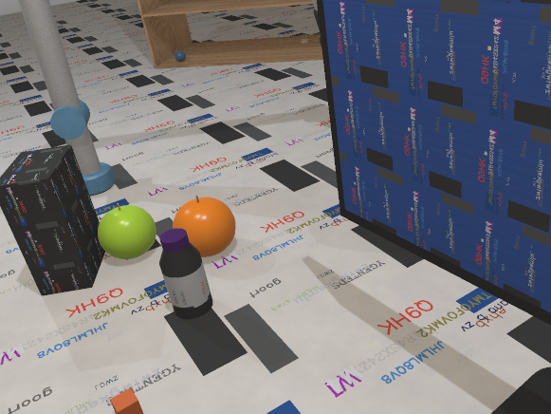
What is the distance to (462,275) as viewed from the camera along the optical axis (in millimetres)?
440

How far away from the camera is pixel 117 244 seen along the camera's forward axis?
765 millimetres

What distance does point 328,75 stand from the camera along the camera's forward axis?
0.483m

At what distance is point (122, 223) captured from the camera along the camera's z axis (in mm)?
765

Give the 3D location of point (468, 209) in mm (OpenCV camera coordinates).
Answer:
(143, 2, 404)

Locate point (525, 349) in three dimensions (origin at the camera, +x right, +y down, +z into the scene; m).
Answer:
(0.249, 0.142, 0.539)

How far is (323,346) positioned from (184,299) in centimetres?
17.2

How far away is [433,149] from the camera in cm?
41.0

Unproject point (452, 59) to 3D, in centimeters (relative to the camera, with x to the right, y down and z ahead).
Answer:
(11.7, -9.8, 36.3)

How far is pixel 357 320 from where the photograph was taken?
0.618 meters

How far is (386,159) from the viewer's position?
0.461m

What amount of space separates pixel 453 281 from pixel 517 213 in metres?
0.297

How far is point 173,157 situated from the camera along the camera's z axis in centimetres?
110.4

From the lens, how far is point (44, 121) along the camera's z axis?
141.7 cm
